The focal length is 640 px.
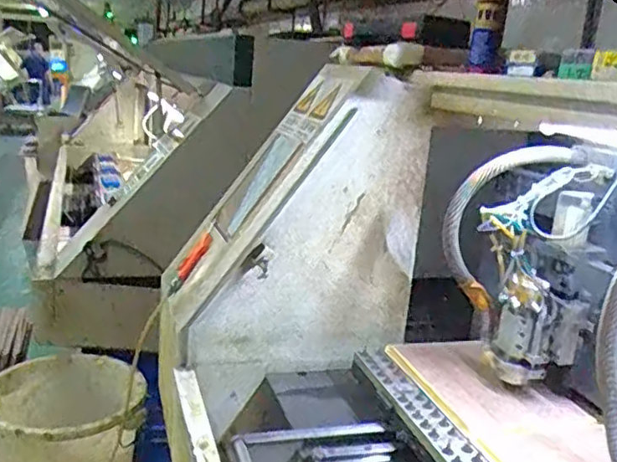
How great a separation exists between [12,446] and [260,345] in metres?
0.905

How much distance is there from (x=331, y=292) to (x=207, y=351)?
358 millimetres

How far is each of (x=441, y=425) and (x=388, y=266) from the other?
0.485 metres

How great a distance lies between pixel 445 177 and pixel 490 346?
0.426 m

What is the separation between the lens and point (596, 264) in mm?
1388

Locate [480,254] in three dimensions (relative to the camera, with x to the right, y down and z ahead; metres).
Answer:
(0.392, 0.055, 1.503)

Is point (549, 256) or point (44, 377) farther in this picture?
point (44, 377)

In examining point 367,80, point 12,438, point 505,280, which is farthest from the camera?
point 12,438

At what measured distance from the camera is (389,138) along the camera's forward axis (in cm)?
160.5

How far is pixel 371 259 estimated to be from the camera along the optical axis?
169.8cm

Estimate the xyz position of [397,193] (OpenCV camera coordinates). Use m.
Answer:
(0.226, -0.095, 1.661)

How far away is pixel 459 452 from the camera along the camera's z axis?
125.0cm

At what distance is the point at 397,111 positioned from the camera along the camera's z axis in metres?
1.583

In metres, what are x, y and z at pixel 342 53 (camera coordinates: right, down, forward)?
(0.097, -0.505, 1.845)

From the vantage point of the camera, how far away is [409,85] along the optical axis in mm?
1556

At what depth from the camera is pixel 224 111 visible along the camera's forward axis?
2.339 meters

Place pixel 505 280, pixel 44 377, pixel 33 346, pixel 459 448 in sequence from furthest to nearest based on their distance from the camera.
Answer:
pixel 33 346 → pixel 44 377 → pixel 505 280 → pixel 459 448

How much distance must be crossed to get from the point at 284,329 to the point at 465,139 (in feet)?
2.150

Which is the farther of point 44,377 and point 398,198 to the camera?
point 44,377

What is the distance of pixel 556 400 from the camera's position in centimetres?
143.6

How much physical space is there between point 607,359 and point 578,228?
0.333 metres

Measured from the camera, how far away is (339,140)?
156.8 centimetres

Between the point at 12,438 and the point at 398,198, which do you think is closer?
the point at 398,198
